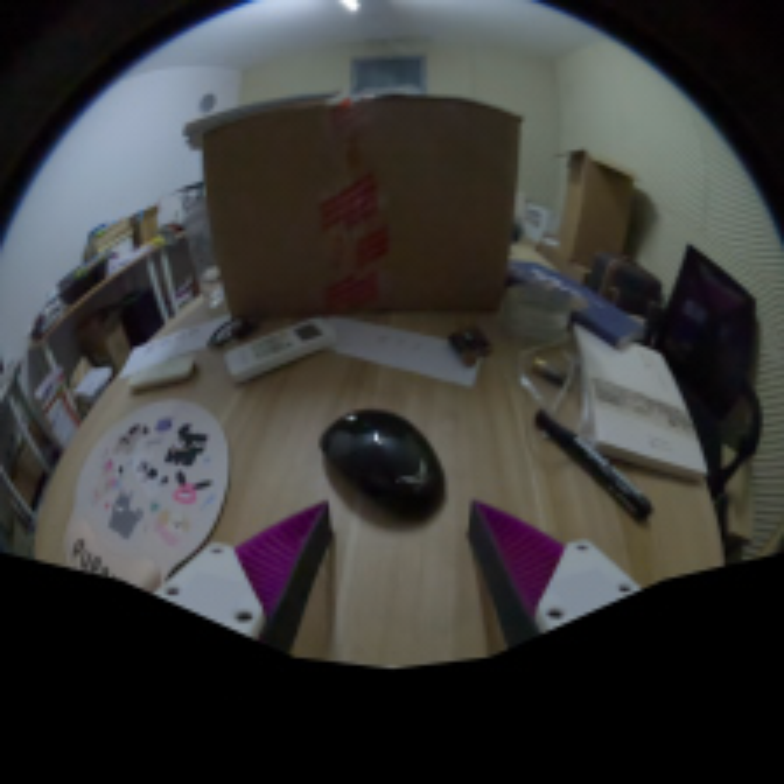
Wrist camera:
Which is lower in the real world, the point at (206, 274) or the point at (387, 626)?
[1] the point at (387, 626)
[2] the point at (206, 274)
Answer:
[1] the point at (387, 626)
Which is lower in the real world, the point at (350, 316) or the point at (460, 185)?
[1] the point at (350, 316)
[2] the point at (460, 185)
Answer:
[1] the point at (350, 316)
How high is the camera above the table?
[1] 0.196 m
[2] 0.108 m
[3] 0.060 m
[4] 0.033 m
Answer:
[1] 0.196 m
